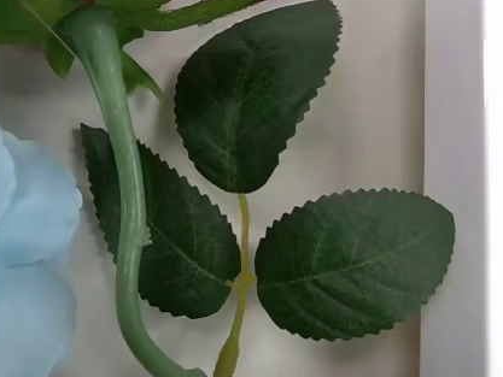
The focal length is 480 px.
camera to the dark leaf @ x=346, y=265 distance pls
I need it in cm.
Its depth is about 10.4cm.
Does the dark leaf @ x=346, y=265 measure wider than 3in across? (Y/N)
N
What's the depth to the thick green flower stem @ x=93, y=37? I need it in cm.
I'd estimate 9.2cm.
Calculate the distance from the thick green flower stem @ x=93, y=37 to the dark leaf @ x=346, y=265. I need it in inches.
Close to 2.8in.
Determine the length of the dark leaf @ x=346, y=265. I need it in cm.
It's about 4.5cm long.
